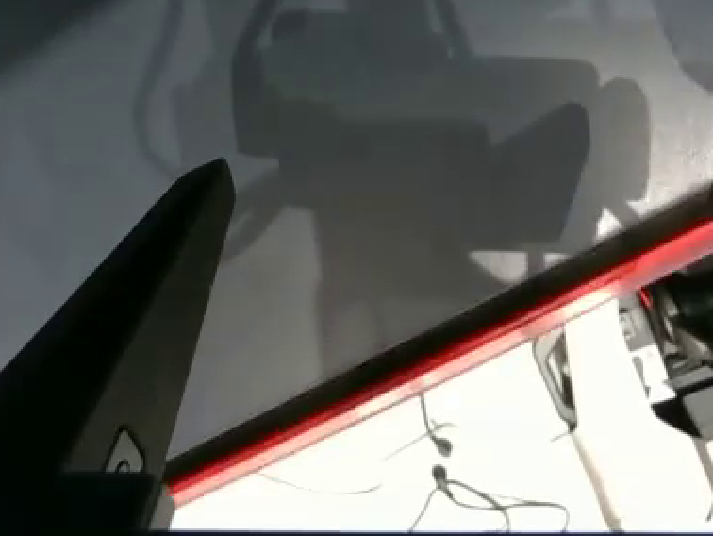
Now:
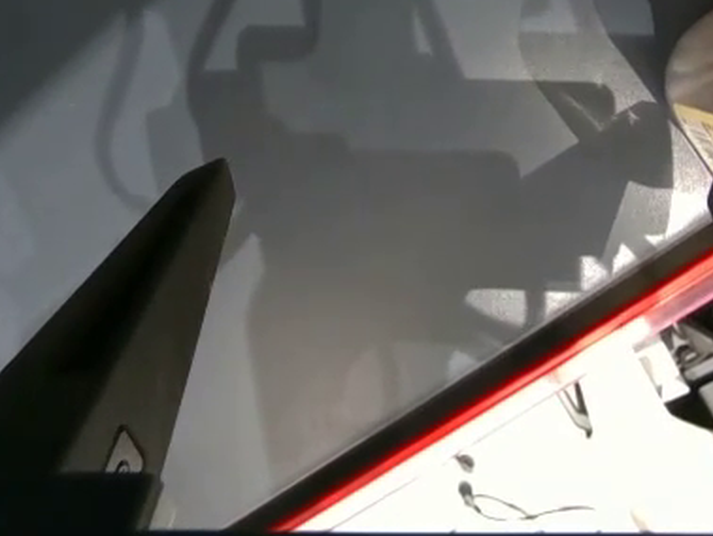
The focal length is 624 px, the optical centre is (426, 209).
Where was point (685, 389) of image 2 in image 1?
[672, 394]
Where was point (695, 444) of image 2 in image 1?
[676, 447]
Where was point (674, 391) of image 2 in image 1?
[661, 394]
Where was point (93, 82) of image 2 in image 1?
out of view
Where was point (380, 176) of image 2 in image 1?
[539, 51]
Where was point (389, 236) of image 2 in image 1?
[536, 112]
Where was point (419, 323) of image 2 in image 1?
[546, 204]
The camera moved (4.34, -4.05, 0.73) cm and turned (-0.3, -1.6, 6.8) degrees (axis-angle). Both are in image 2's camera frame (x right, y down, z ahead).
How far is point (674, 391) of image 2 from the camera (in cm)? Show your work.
In image 1: (661, 394)
Lens distortion: small
Without the rotation = (661, 394) rotated by (0.3, 1.6, -6.8) degrees = (701, 362)
Disparity in y = 362 - 391 = -29 px
Pixels from centre = 362 - 209 = 153 px
Depth = (focal length * move down - pixels from centre * move ahead) / disparity = (624 * (-4.05) - 153 * 0.73) / (-29) = (-2527.2 - 111.69) / (-29) = -2638.89 / (-29) = 91.0 cm
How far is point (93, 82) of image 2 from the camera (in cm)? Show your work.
In image 1: out of view, so can't triangulate
Depth: about 16.5 cm
